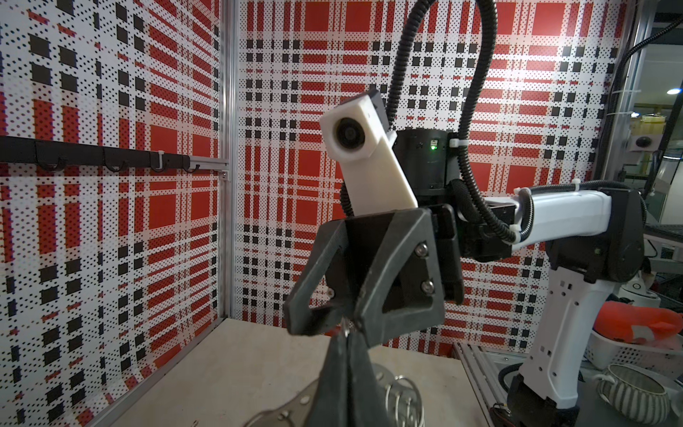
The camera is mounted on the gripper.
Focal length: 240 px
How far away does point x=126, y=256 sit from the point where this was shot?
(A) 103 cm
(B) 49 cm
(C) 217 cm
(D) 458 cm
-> (B)
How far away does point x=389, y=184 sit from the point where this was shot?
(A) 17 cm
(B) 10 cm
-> (A)
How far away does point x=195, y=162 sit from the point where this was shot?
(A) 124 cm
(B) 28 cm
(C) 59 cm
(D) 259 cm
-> (C)
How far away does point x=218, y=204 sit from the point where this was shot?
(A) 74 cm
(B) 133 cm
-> (A)
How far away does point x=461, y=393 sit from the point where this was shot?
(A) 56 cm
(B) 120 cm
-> (A)
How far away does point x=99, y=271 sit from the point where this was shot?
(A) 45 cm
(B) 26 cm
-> (A)
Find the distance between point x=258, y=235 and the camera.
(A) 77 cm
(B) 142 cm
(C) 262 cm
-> (A)
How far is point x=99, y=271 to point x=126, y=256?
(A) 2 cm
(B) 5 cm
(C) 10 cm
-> (B)
